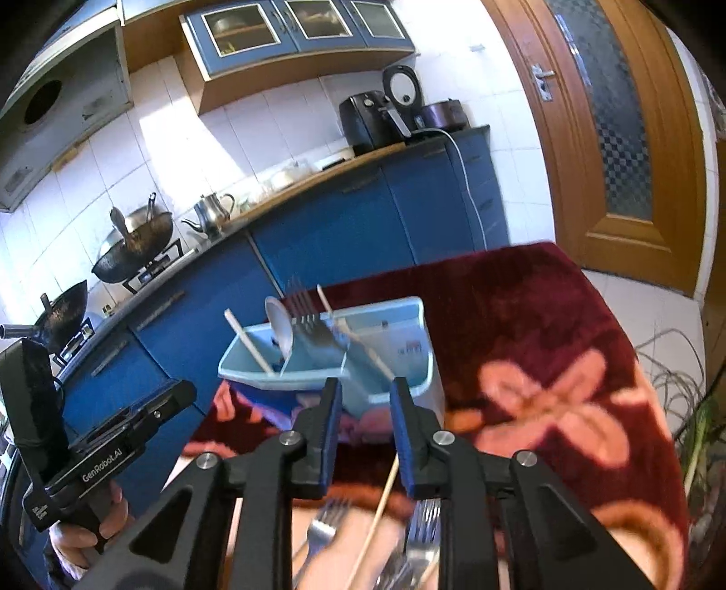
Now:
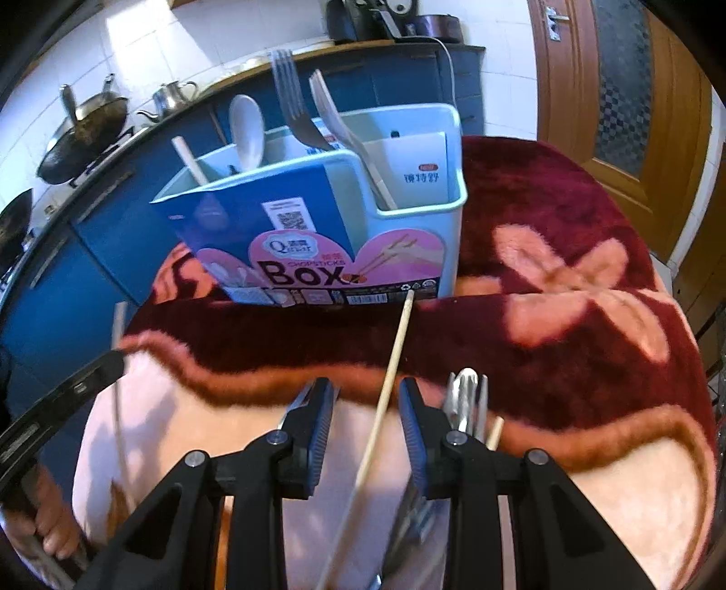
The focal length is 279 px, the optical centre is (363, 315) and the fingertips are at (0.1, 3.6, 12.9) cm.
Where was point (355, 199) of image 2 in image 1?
[355, 393]
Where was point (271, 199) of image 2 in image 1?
[300, 391]
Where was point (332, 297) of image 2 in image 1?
[351, 439]
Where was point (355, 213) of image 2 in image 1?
[356, 400]
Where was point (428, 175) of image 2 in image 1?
[414, 348]
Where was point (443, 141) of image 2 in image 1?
[418, 328]
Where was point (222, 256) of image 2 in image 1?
[272, 412]
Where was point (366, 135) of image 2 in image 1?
[365, 328]
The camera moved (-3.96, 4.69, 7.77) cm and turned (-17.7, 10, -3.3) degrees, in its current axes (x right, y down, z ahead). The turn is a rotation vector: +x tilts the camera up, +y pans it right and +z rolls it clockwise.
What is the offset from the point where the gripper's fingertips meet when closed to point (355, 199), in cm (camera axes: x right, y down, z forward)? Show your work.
Same point in image 1: (355, 393)
Lens distortion: too large to triangulate
Depth: about 11.5 cm
Right of the camera: about -0.3 cm
Down from the camera: about -5.1 cm
Offset = (right, down, depth) - fingertips = (-0.3, -5.1, 11.5) - (0.1, 3.6, 12.9) = (-0.4, -8.7, -1.4) cm
Between the fingers? no
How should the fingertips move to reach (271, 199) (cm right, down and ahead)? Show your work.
Same point in image 1: (300, 391)
Lens distortion: too large to triangulate
Depth: about 11.3 cm
Right of the camera: about -4.2 cm
Down from the camera: about -5.2 cm
Offset = (right, down, depth) - fingertips = (-4.2, -5.2, 11.3) - (0.1, 3.6, 12.9) = (-4.3, -8.8, -1.6) cm
Between the fingers? no
